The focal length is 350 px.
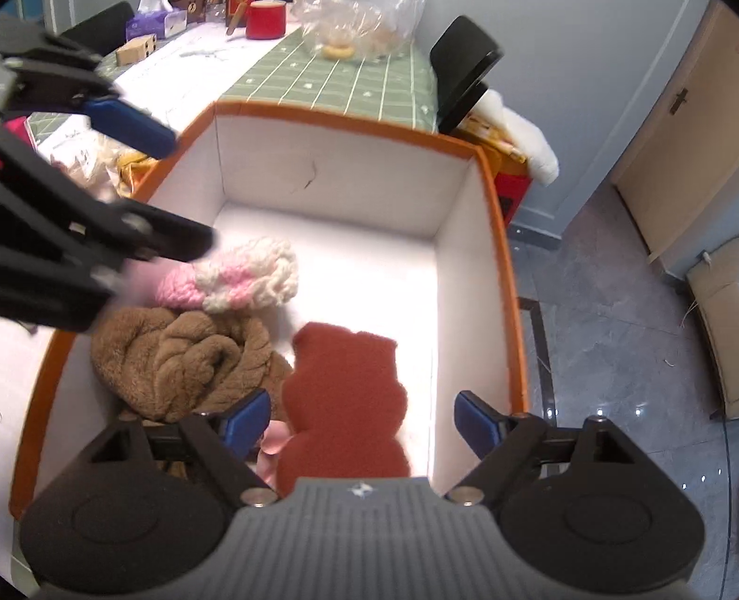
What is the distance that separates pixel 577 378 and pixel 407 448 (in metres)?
1.224

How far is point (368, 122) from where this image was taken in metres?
0.235

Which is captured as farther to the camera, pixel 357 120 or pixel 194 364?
pixel 357 120

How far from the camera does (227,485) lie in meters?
0.055

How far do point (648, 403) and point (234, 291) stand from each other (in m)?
1.701

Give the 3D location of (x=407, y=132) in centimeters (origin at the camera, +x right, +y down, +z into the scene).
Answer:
(2.8, -12.4, 23.9)

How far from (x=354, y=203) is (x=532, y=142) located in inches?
29.77

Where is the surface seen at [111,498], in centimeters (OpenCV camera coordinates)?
(-4.7, 3.5, 4.3)

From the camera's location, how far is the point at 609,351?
1265 mm

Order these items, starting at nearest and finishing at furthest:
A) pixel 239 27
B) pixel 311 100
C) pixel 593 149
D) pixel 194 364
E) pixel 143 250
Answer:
pixel 143 250
pixel 194 364
pixel 311 100
pixel 239 27
pixel 593 149

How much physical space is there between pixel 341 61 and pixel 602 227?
1883 millimetres

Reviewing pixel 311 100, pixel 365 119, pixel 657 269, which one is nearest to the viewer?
pixel 365 119

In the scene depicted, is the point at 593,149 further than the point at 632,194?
No

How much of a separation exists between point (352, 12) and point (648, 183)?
2.367m

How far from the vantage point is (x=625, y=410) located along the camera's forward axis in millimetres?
1119

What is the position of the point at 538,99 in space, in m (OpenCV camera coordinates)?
(0.558, -0.668, 0.932)

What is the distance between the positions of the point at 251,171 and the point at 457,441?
26.1 cm

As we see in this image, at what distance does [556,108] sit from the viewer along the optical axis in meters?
0.944

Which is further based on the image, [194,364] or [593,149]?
[593,149]

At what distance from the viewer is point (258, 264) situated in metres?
0.204

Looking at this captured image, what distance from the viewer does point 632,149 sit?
1.870 m

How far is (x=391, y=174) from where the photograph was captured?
27.3 centimetres

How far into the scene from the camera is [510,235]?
1.448 metres
